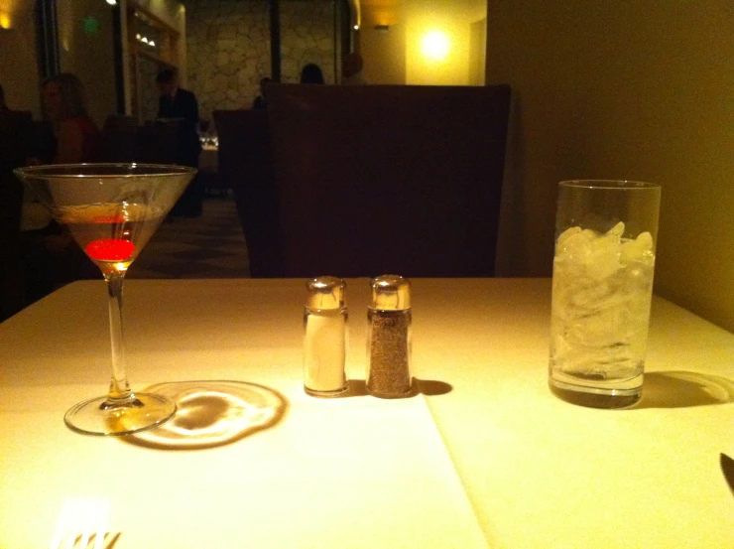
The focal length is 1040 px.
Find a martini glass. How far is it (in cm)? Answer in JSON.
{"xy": [112, 247], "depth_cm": 65.3}
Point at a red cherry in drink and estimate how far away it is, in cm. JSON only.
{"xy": [110, 249], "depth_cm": 65.3}
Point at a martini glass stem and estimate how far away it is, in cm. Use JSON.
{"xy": [117, 342], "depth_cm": 65.6}
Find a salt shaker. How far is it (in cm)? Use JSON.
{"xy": [324, 337], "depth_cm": 68.8}
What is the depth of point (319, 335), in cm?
68.8
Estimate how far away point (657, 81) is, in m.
0.97
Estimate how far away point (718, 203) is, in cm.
86.4
